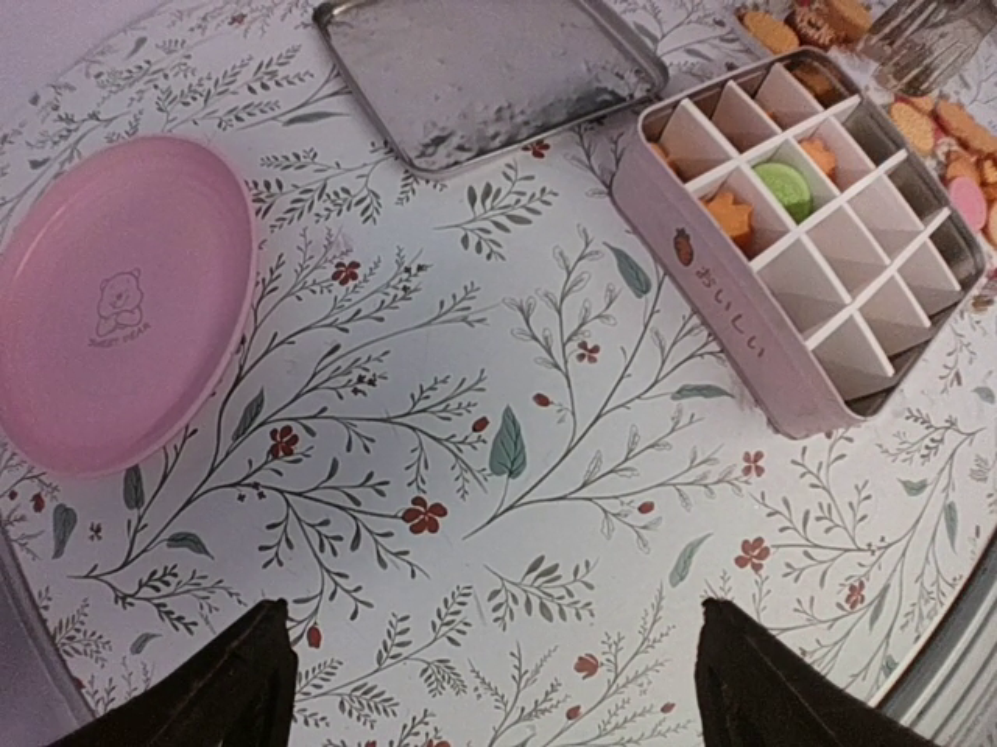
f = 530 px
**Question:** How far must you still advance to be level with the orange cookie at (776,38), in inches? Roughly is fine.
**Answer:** 13 inches.

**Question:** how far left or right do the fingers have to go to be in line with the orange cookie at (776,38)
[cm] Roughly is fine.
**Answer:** Right by 21 centimetres.

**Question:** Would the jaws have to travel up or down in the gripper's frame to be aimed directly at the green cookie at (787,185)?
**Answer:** Up.

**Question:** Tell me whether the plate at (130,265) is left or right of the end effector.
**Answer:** Left.

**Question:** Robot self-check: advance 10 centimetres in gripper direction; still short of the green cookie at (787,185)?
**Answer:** Yes.

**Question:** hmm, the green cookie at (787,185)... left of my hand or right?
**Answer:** Right.

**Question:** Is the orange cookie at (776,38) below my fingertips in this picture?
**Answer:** No.

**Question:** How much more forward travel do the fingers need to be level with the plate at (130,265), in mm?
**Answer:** 188 millimetres.

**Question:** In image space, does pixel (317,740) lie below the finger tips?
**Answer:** Yes.

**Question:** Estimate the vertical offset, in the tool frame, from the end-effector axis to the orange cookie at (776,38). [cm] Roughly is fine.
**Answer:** Up by 18 centimetres.

